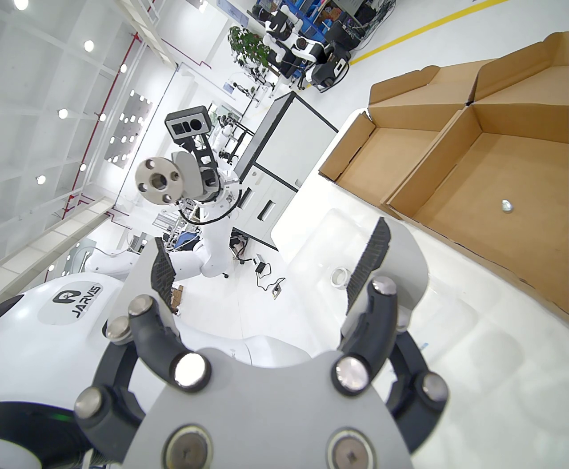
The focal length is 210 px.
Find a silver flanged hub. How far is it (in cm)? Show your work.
Pixel: (158, 178)
Opposite edges: (159, 157), (159, 204)
Size in the image = 204 - 157 = 47 px
True size ~ 5.3 cm
Depth = focal length * true size / size in the image = 210 * 5.3 / 47 = 23.7 cm
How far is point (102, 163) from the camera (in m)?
4.89
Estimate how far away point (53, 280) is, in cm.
34.2
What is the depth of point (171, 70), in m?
4.16
